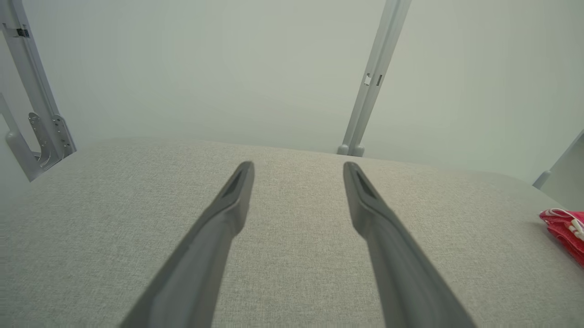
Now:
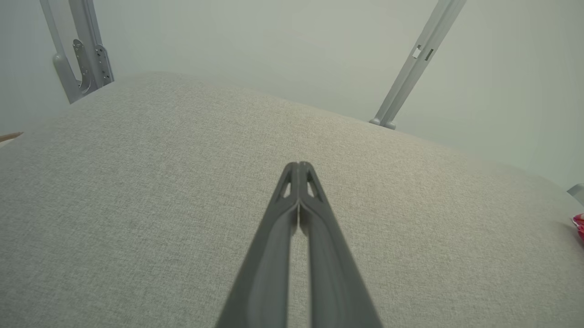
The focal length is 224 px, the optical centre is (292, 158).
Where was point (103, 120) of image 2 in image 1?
[52, 206]
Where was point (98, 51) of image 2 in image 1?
[56, 121]
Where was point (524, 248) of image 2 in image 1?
[498, 260]
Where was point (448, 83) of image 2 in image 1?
[401, 102]
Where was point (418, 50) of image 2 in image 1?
[368, 77]
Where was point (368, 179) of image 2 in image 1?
[334, 219]
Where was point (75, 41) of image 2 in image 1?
[30, 114]
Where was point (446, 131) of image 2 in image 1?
[411, 145]
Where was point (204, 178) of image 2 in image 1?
[159, 254]
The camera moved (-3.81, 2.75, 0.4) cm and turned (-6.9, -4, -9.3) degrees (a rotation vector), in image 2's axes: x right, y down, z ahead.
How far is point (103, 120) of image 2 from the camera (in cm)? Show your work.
Same point in image 1: (52, 206)
Lens distortion: too large to triangulate
Estimated depth ≈ 28.1 cm
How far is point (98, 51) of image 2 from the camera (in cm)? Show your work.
Same point in image 1: (56, 121)
Lens distortion: too large to triangulate
Estimated depth ≈ 65.3 cm
